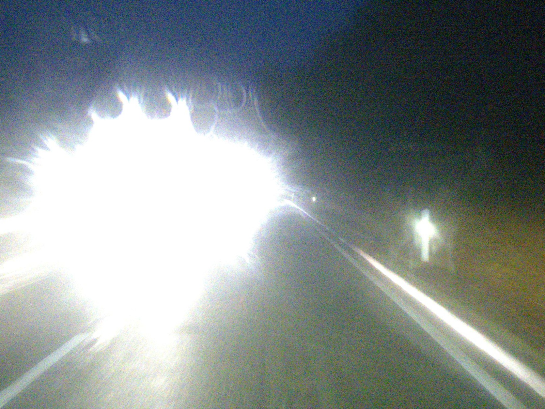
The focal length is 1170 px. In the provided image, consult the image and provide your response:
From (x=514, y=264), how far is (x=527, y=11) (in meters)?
13.7

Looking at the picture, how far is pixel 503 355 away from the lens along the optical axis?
10167 mm

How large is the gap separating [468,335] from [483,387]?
311 centimetres

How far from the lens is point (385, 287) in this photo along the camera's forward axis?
1799 centimetres

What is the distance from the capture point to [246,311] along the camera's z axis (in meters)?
14.3

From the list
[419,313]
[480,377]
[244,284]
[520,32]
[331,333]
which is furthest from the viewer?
[520,32]

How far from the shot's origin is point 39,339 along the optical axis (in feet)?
37.8

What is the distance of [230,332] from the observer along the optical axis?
487 inches

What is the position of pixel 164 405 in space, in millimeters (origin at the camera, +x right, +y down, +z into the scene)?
(-745, 1372, 8040)

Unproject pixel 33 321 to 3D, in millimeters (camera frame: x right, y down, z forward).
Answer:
(-2663, 1298, 13061)

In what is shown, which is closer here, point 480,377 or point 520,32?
point 480,377

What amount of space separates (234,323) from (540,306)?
346cm

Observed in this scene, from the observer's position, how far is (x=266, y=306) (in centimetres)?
1485

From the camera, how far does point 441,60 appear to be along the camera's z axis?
4322cm

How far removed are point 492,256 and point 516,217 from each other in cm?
227

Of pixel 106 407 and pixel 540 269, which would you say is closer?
pixel 106 407

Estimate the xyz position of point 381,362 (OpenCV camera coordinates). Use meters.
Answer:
(0.95, 1.37, 10.14)

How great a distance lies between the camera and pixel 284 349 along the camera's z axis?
10742mm

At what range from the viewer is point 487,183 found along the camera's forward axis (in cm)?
2910

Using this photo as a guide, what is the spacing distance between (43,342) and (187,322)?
2.34 m

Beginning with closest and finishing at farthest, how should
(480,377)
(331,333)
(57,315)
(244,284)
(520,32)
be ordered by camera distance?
(480,377)
(331,333)
(57,315)
(244,284)
(520,32)

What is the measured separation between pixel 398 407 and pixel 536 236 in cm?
956

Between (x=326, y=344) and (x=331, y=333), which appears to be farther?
(x=331, y=333)
